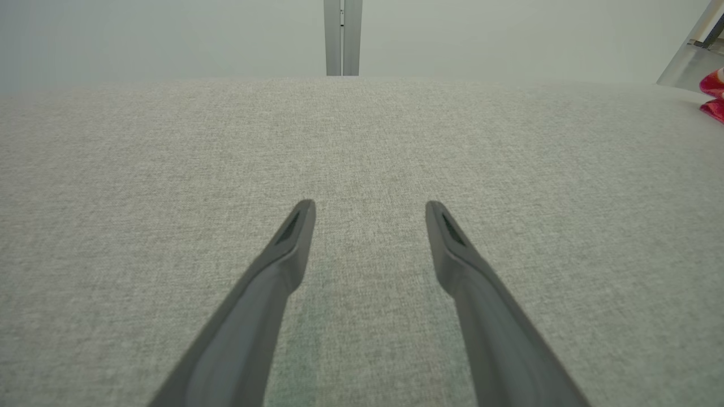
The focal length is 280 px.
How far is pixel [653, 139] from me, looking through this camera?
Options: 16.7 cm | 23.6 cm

23.6 cm

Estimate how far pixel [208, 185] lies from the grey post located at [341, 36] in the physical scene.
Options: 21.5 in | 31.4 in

21.5 in

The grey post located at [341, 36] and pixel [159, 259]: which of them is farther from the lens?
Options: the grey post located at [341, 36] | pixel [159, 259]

the grey post located at [341, 36]

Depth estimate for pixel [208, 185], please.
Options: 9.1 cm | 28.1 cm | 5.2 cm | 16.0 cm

16.0 cm

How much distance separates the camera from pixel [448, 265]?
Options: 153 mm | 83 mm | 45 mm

83 mm

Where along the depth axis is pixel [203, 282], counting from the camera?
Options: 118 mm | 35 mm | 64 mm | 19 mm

118 mm

